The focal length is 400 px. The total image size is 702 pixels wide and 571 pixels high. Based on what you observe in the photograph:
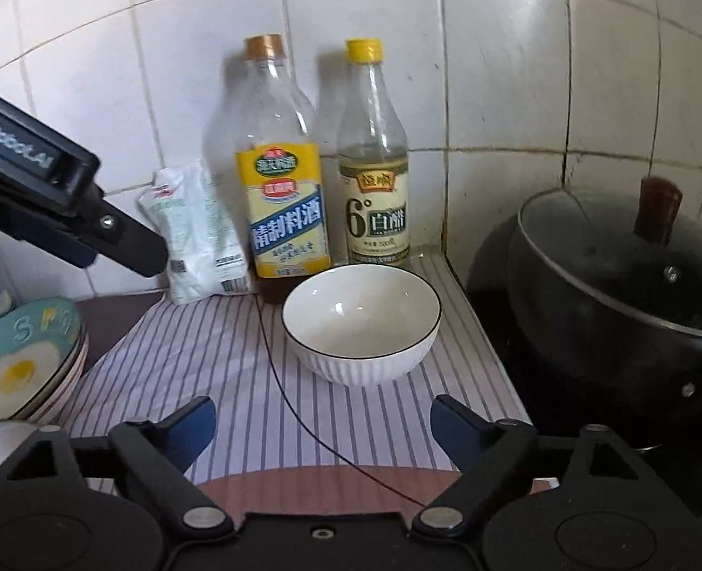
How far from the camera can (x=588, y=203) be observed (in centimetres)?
37.6

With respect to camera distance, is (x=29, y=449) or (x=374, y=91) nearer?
(x=29, y=449)

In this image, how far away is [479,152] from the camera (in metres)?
0.417

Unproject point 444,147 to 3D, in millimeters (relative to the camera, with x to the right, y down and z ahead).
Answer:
(101, -150, 412)

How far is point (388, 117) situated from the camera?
343 mm

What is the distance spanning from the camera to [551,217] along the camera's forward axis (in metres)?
0.357

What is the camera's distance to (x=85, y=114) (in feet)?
1.133

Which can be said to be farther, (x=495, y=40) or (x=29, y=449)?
(x=495, y=40)

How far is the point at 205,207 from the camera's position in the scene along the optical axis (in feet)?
1.306

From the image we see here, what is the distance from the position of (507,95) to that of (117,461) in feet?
1.483

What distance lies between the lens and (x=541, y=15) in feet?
1.075

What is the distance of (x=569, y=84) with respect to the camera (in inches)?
14.64

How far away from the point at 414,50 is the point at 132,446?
1.323 ft

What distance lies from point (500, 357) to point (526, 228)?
0.119 meters

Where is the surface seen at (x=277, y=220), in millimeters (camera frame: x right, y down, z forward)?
(-68, -61, 368)

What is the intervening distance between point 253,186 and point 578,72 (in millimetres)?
382

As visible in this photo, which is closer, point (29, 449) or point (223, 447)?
point (29, 449)

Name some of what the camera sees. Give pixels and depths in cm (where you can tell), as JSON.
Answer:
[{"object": "white bowl", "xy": [361, 324], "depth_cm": 35.8}, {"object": "pink round plate", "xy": [318, 488], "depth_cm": 24.3}, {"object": "glass lid", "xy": [630, 289]}, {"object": "striped cloth", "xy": [199, 348], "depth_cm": 36.1}]
